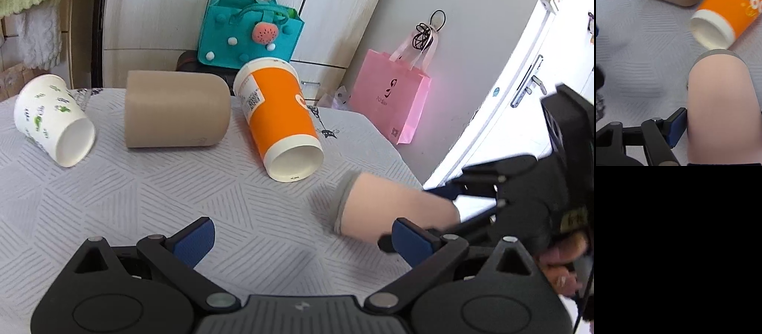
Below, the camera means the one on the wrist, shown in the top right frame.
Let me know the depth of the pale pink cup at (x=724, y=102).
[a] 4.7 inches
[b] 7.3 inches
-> a
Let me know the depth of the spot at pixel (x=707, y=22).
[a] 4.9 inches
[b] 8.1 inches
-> b
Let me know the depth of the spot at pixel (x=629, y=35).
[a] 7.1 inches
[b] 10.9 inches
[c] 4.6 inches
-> b
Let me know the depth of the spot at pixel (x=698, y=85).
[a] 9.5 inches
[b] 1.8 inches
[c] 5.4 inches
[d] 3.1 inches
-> c
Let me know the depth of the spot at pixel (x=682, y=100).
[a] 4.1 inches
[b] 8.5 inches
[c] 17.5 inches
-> b
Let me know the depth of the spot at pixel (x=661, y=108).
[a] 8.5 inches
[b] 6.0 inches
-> a
